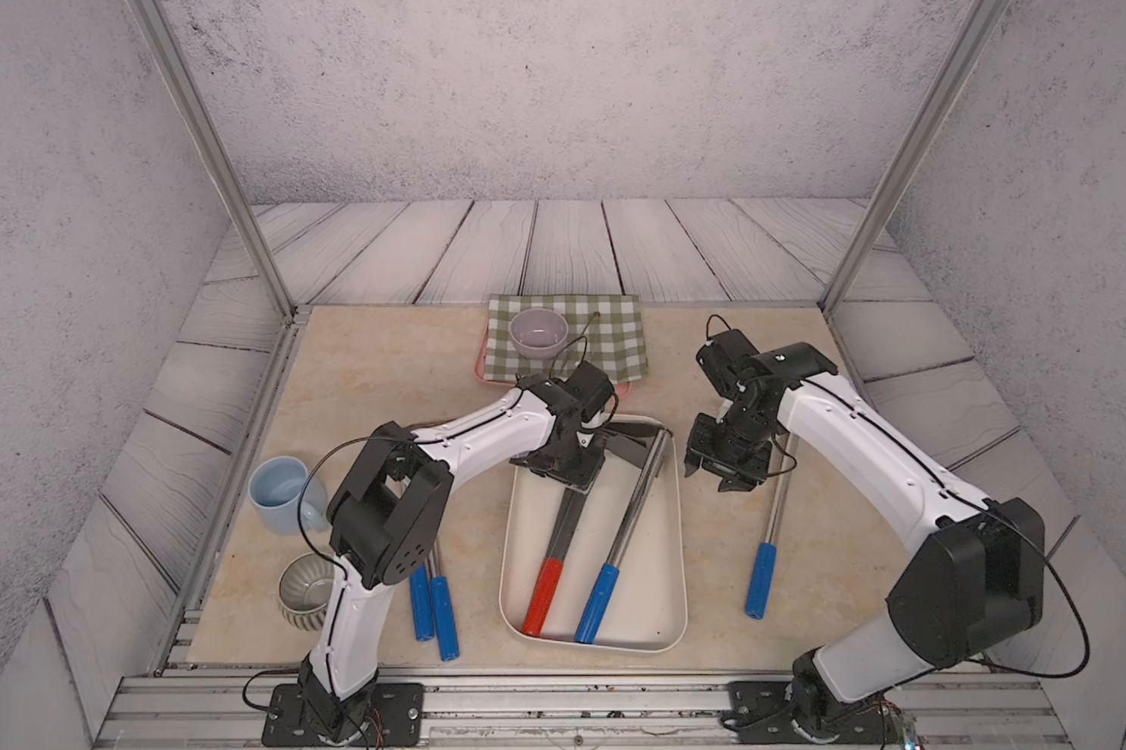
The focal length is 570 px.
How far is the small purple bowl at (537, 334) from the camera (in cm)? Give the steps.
Edges: (509, 334), (565, 334)
Physical size ≈ 11.0 cm
Size in pixels = 565 − 509 = 56 px
Depth = focal length × physical size / size in pixels = 570 × 11.0 / 56 = 112.0 cm
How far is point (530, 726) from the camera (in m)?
0.739
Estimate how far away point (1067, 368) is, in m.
0.724
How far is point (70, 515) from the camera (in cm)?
68.1
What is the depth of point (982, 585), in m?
0.433
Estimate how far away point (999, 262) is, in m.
0.827
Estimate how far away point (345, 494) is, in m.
0.546
